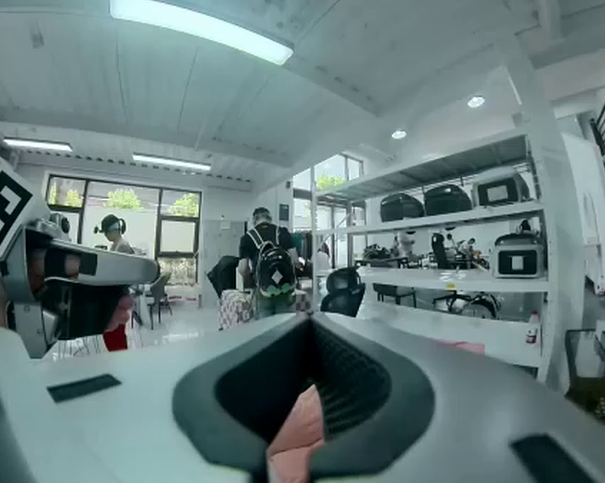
the surface at (491, 145) depth (m): 0.9
camera-nearest of the surface at (366, 252) and the surface at (282, 290): surface at (282, 290)
closer to camera (the surface at (436, 137) vs the surface at (301, 93)): surface at (301, 93)
farther of the surface at (481, 69) and the surface at (218, 79): surface at (218, 79)
the surface at (301, 93) ↔ the surface at (481, 69) distance (m): 1.8
measured distance the surface at (218, 79) to the surface at (282, 290) (m): 2.1
